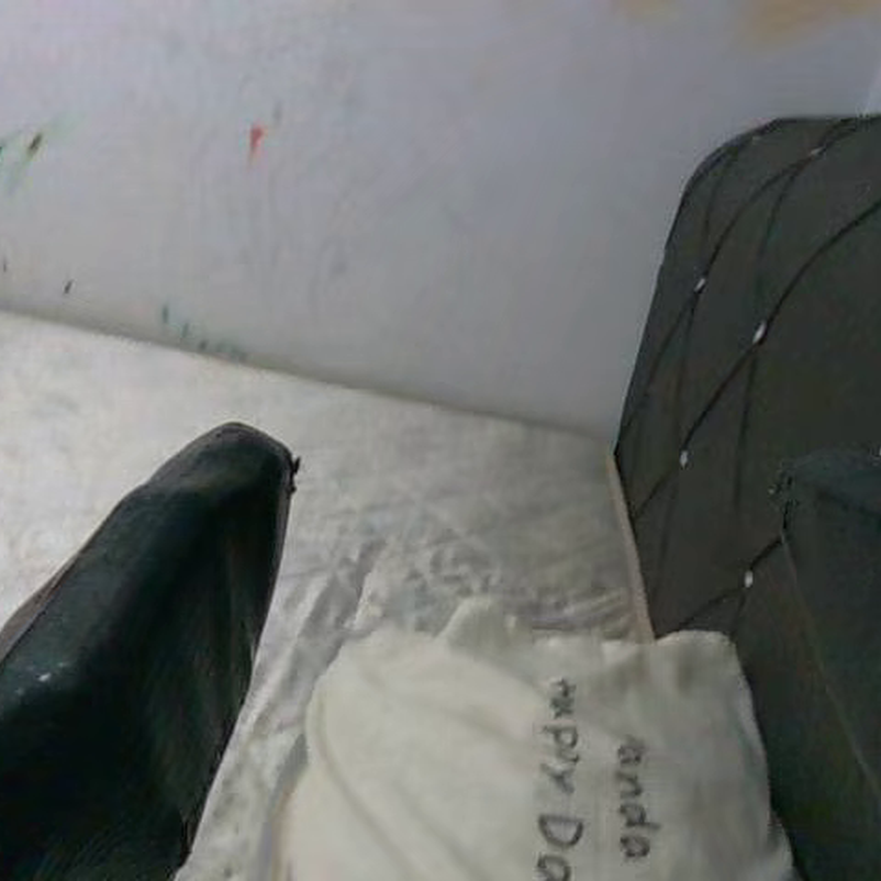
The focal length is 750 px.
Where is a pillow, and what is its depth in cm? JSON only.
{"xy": [527, 769], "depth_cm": 41.1}
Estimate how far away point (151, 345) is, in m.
1.316
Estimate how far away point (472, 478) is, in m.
1.075
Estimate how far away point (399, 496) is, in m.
0.993
